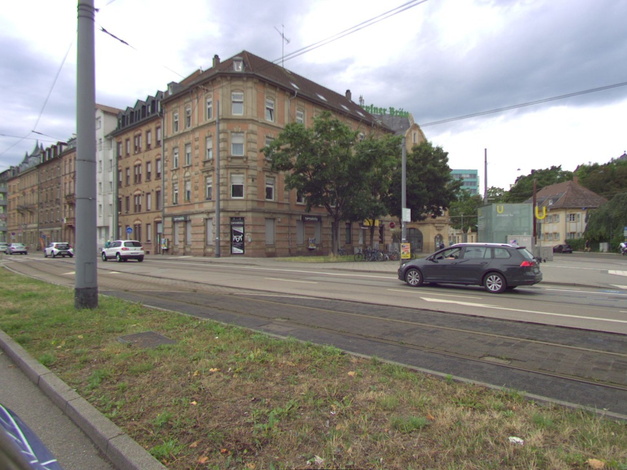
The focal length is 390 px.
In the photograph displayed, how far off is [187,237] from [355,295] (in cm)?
3032

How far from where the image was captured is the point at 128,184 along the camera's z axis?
47.4m

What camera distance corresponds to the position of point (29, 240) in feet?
246

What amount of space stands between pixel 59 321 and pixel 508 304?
938 cm

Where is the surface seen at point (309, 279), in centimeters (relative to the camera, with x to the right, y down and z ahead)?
(-17, 180, 1636)

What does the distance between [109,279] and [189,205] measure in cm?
2136

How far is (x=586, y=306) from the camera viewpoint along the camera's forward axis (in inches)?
355

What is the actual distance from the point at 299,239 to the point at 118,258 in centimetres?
1591

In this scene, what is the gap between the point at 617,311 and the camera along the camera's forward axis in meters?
8.21

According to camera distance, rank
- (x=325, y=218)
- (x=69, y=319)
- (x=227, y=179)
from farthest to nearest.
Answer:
1. (x=325, y=218)
2. (x=227, y=179)
3. (x=69, y=319)

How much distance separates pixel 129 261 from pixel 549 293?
1076 inches

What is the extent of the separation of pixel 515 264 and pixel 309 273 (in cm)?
1087

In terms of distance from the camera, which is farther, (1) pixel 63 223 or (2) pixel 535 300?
(1) pixel 63 223

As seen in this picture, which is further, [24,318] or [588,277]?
[588,277]

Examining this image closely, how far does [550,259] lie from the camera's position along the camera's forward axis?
10.7 meters

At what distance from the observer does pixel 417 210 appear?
124ft

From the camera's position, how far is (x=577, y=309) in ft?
28.1

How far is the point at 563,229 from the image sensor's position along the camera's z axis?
217 ft

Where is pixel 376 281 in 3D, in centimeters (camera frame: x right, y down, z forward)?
(248, 178, 1525)

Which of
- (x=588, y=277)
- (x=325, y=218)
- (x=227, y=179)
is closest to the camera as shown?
(x=588, y=277)

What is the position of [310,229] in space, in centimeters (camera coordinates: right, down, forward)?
(-23, -56, 3947)

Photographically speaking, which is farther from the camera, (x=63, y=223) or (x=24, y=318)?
(x=63, y=223)

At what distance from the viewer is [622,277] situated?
15994 mm
